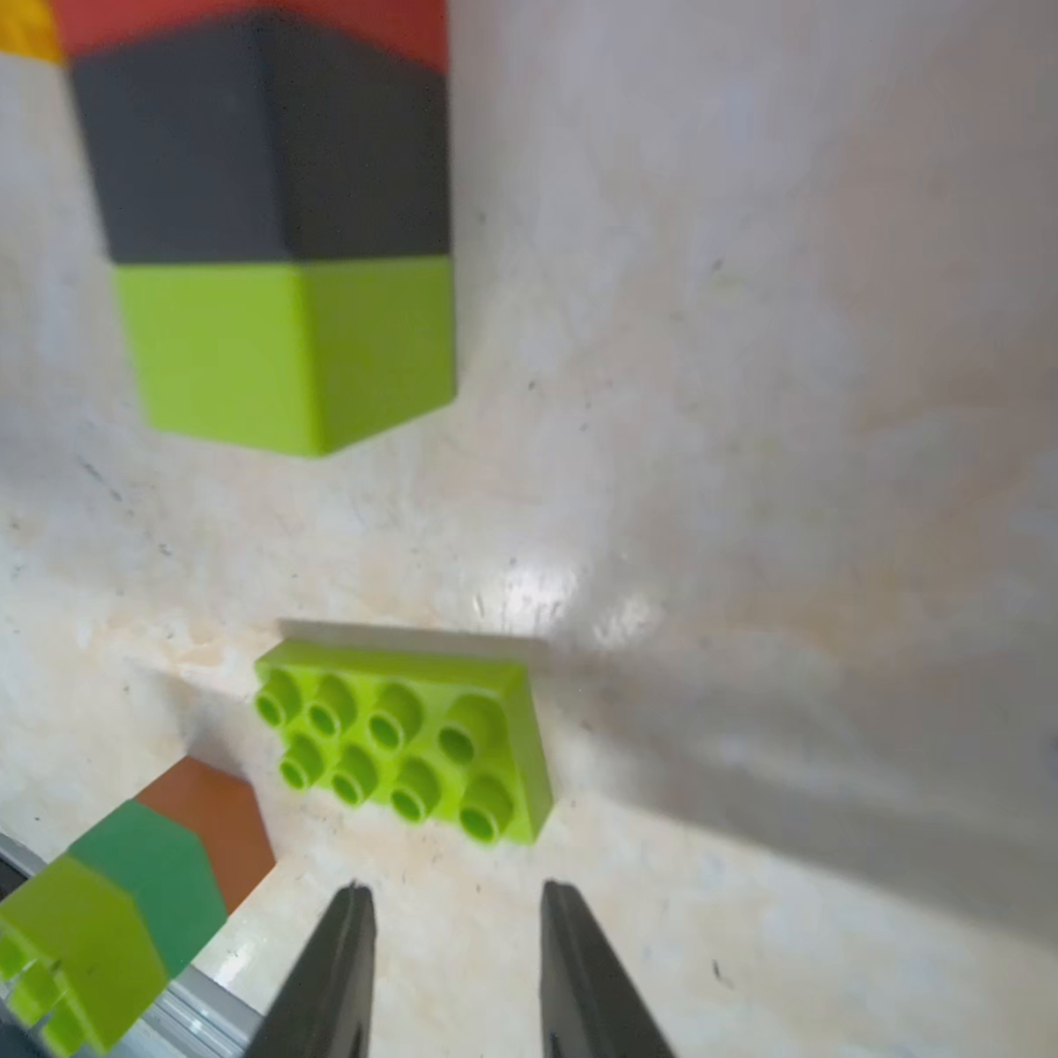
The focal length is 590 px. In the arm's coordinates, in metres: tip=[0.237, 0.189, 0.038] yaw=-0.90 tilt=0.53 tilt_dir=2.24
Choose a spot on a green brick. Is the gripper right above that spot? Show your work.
Green brick: pixel (410, 733)
Spot straight below the gripper: (508, 827)
Error right in the picture ≈ -0.019 m
Error up in the picture ≈ 0.013 m
Picture right, in the arm's axes = (cos(yaw), sin(yaw)) = (cos(-0.90), sin(-0.90)) = (0.622, -0.783)
Picture up, in the arm's axes = (-sin(yaw), cos(yaw)) = (0.783, 0.622)
Move = error right × picture right + error up × picture up = -0.019 × (0.622, -0.783) + 0.013 × (0.783, 0.622) = (-0.002, 0.023) m
Target = tip + move = (0.237, 0.189) + (-0.002, 0.023) = (0.235, 0.212) m
Length of the move = √((-0.002)² + 0.023²) = 0.023 m
Lined up (within 0.02 m)? 0.023 ≥ 0.02, so no
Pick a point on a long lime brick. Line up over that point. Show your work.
Long lime brick: pixel (280, 354)
Spot straight below the gripper: (508, 827)
Error right in the picture ≈ -0.020 m
Error up in the picture ≈ 0.077 m
Picture right, in the arm's axes = (cos(yaw), sin(yaw)) = (cos(-0.90), sin(-0.90)) = (0.622, -0.783)
Picture up, in the arm's axes = (-sin(yaw), cos(yaw)) = (0.783, 0.622)
Move = error right × picture right + error up × picture up = -0.020 × (0.622, -0.783) + 0.077 × (0.783, 0.622) = (0.048, 0.064) m
Target = tip + move = (0.237, 0.189) + (0.048, 0.064) = (0.285, 0.253) m
Length of the move = √(0.048² + 0.064²) = 0.080 m
Lined up already (within 0.02 m)? 0.080 ≥ 0.02, so no
